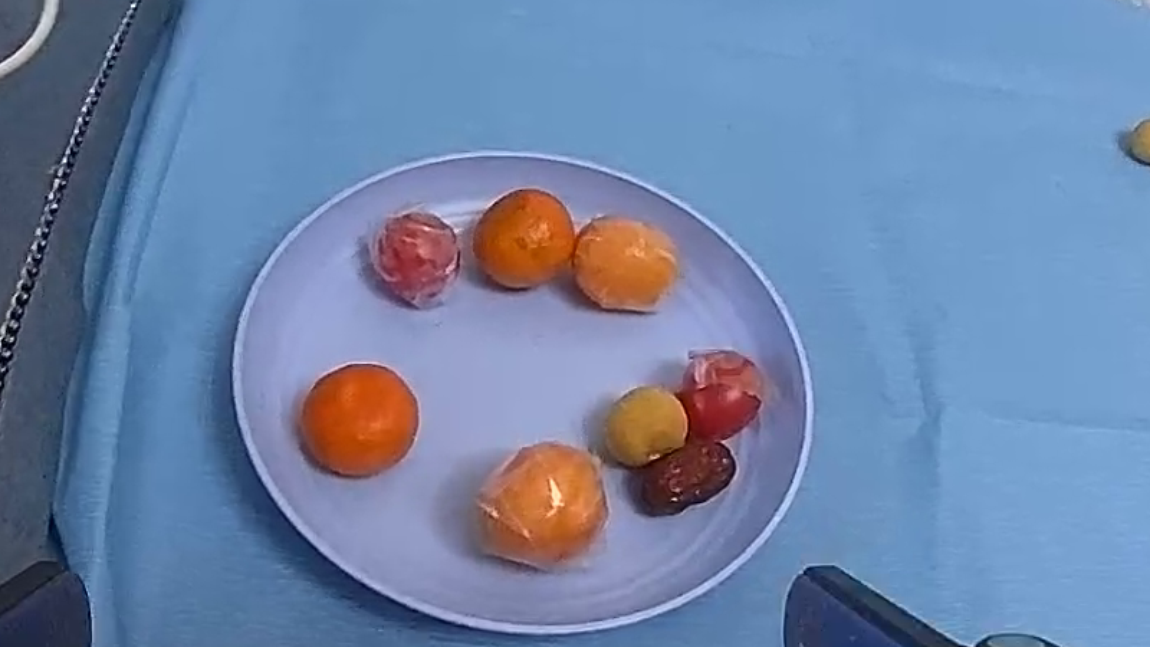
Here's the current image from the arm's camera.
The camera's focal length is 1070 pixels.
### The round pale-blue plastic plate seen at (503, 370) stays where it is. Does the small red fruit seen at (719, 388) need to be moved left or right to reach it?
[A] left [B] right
A

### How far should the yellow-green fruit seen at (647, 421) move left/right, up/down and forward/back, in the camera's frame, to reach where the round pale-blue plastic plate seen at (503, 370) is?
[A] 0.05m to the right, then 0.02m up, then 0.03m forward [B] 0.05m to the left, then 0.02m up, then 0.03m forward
B

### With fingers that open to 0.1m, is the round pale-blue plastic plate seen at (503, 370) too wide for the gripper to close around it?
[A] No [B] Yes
B

